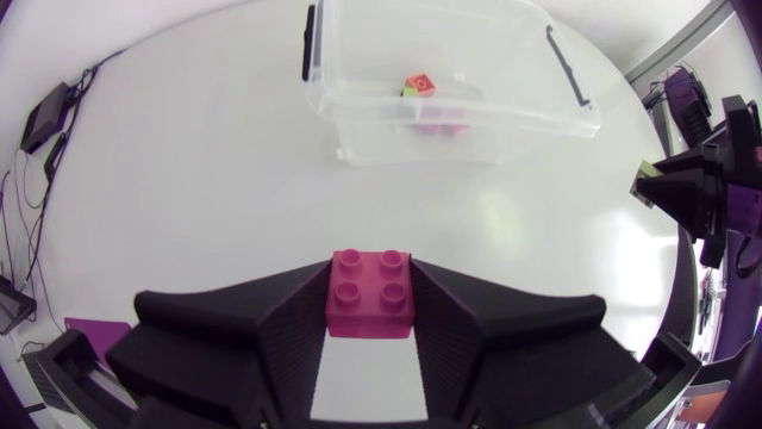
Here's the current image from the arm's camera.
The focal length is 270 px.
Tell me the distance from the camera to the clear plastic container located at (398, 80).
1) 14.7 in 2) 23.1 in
1) 14.7 in
